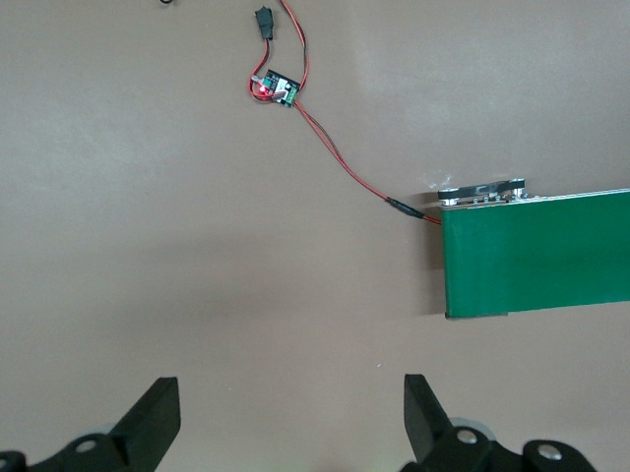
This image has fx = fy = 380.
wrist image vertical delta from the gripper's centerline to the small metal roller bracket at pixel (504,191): 9.8 cm up
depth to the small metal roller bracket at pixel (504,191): 50.8 cm
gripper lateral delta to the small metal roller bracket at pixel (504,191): 25.9 cm to the right
